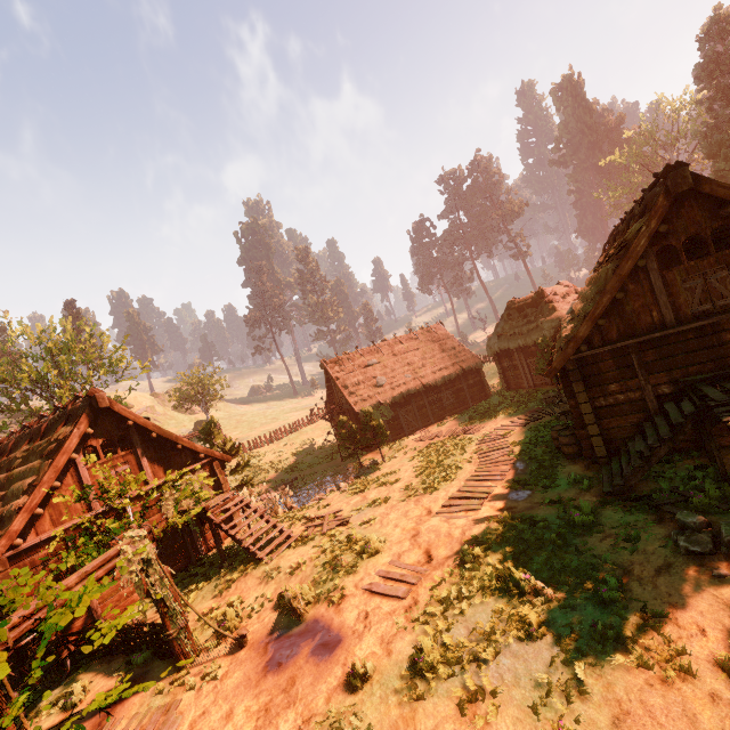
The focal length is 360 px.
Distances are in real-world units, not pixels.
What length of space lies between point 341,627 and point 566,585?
5.03 metres

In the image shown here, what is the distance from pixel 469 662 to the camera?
635 centimetres

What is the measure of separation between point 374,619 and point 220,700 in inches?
139

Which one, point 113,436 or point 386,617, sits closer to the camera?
point 386,617

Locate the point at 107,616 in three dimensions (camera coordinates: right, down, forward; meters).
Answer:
(-8.90, 8.70, 12.63)

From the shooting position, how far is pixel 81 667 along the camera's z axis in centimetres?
1040

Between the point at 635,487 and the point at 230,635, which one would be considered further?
the point at 635,487

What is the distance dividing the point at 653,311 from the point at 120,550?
618 inches

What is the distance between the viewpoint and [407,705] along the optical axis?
240 inches

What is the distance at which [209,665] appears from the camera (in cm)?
886

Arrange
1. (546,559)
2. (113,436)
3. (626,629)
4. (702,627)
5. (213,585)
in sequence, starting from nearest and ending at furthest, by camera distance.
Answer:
(702,627) < (626,629) < (546,559) < (213,585) < (113,436)

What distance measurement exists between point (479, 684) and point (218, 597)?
910 cm

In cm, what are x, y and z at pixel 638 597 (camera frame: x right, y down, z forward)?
(477, 405, 638)

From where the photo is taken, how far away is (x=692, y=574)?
20.6 feet

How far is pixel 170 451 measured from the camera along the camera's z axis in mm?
16359

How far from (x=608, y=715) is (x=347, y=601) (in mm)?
5840

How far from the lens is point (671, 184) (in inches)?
385

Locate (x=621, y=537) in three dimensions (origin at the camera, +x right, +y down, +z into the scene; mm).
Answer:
(5547, 3743, 7906)

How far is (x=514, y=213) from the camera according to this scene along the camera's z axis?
73250mm

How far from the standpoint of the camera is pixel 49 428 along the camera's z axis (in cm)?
1520

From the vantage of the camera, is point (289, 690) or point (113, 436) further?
point (113, 436)

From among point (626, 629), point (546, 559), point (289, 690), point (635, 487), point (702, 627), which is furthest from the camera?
point (635, 487)

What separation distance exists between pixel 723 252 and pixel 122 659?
794 inches
